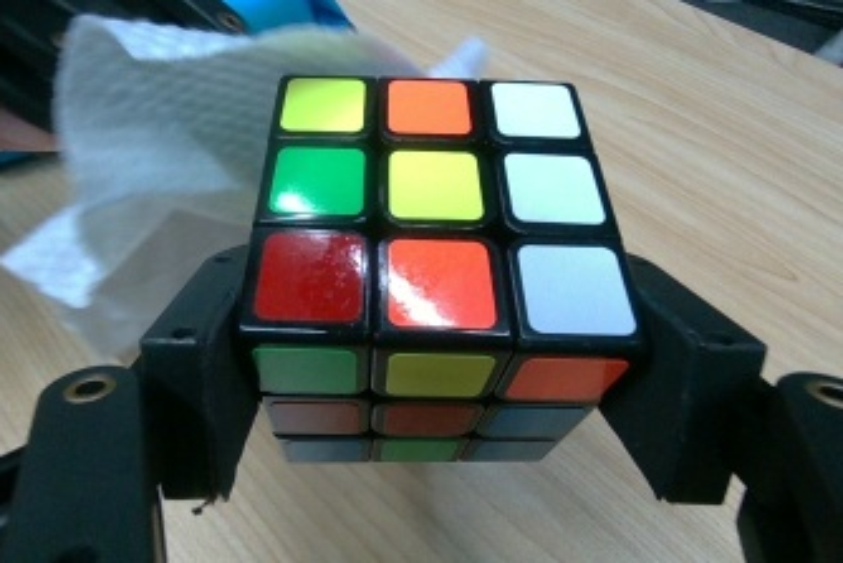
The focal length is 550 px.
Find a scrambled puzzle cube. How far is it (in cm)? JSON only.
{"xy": [440, 321], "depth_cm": 6.5}
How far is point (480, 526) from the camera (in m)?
0.170
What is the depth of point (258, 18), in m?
0.262
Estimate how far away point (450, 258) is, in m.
0.069
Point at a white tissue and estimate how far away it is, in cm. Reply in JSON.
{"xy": [195, 140], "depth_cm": 11.1}
